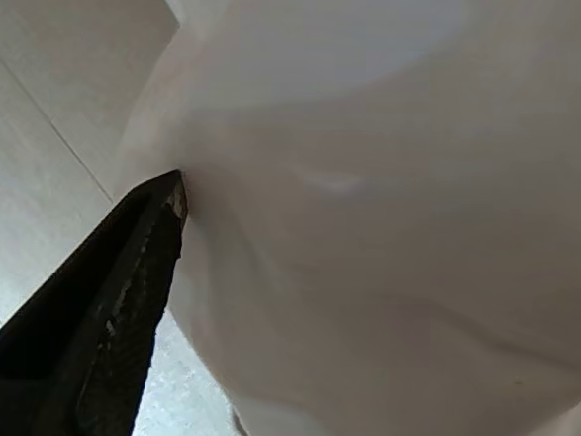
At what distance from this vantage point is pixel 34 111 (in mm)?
775

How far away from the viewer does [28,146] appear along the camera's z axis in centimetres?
78.6

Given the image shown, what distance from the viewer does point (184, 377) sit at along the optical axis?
83.2 cm

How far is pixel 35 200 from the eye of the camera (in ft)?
2.623

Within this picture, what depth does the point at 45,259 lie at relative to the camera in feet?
2.662

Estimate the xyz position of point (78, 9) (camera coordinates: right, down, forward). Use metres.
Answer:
(-0.228, -0.228, 0.736)

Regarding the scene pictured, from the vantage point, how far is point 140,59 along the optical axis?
0.746 m

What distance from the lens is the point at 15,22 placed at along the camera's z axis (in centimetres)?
75.4

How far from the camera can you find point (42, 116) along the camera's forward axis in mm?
775

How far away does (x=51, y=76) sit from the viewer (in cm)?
76.3

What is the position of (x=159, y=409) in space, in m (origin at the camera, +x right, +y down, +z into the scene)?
(-0.163, 0.244, 0.840)
